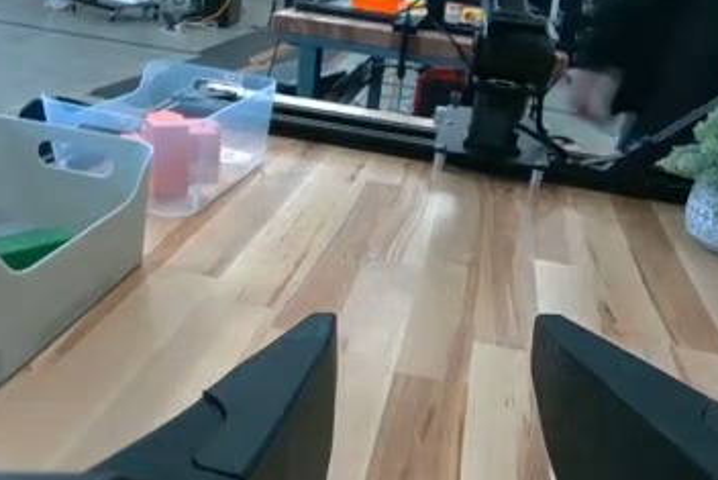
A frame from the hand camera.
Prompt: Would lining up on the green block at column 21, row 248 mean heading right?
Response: No

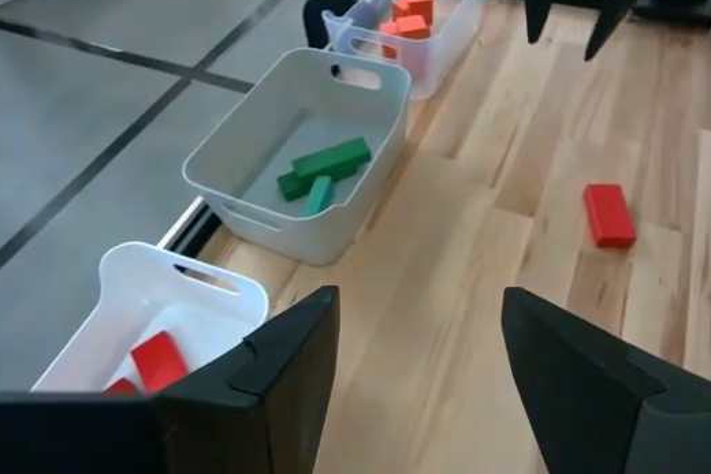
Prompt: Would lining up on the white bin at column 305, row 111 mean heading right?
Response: No

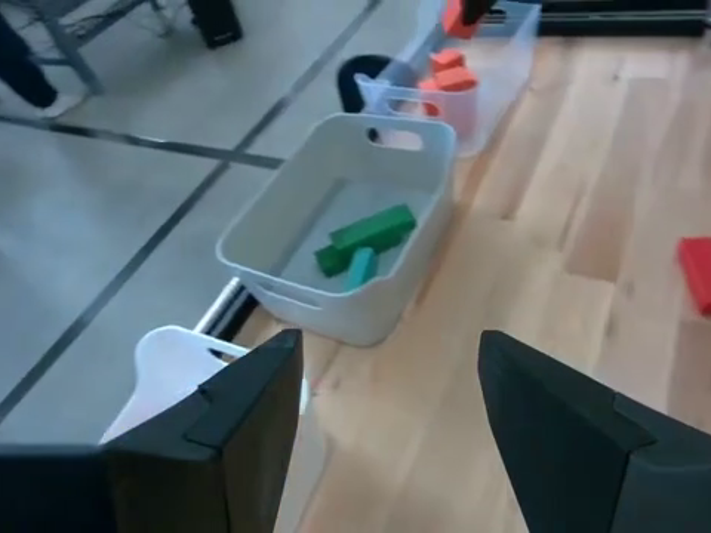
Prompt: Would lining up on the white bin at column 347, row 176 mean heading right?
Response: No

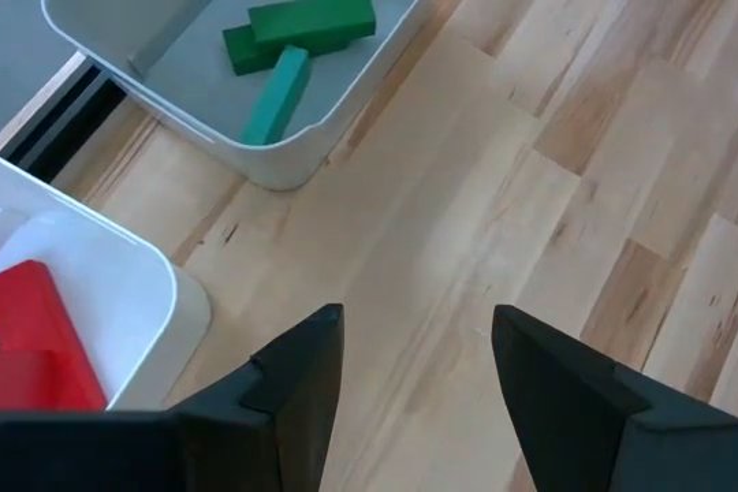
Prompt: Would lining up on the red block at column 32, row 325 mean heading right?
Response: No

